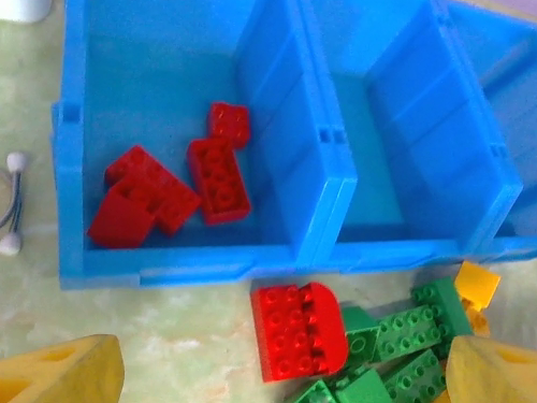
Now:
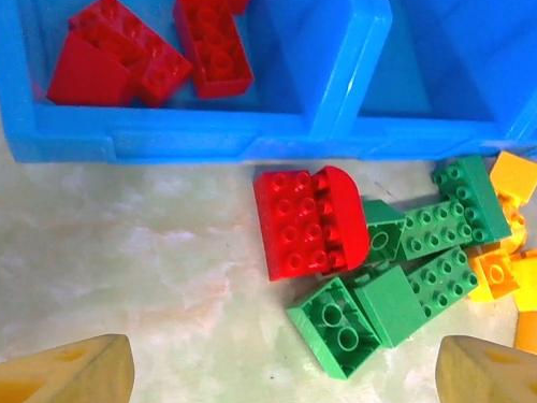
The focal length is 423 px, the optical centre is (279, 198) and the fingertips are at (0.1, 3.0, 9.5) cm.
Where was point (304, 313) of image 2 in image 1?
out of view
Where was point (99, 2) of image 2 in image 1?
[129, 153]
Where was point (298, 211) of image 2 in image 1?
[287, 321]
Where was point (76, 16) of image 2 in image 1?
[112, 166]
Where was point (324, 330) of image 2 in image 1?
out of view
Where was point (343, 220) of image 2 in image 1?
[324, 330]
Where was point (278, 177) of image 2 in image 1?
[271, 293]
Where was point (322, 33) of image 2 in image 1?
[305, 185]
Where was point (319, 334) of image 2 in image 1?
out of view
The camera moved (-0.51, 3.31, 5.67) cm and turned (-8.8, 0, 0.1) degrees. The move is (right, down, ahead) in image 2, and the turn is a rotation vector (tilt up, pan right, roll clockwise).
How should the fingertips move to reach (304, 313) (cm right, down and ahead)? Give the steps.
Match in image 1: out of view, so can't triangulate
Estimated depth ~ 23.2 cm
Right of the camera = (x - centre x) * depth / focal length = (304 - 279) * 23.2 / 423 = 1.4 cm
Down from the camera = (y - centre y) * depth / focal length = (313 - 198) * 23.2 / 423 = 6.3 cm
Offset = (right, down, depth) - fingertips = (1.4, 6.3, 23.2) - (0.1, 3.0, 9.5) = (1.3, 3.3, 13.7) cm
Would closing now pinch that exact spot? no
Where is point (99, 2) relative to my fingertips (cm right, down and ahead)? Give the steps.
Match in image 1: (129, 153)
Lens distortion: small
Without the rotation = (129, 153) rotated by (8.8, 0, -0.1) degrees = (125, 86)
Shift in y = 86 - 2 = 84 px
Pixels from centre = 86 - 198 = -112 px
Depth = (focal length * move down - pixels from centre * move ahead) / shift = (423 * 3.31 - (-112) * 5.67) / 84 = (1400.13 - (-635.04)) / 84 = 2035.17 / 84 = 24.2 cm
Right of the camera ~ -10.5 cm
Down from the camera ~ -11.4 cm
Offset = (right, down, depth) - fingertips = (-10.5, -11.4, 24.2) - (0.1, 3.0, 9.5) = (-10.6, -14.4, 14.7) cm
Would closing now pinch that exact spot? no
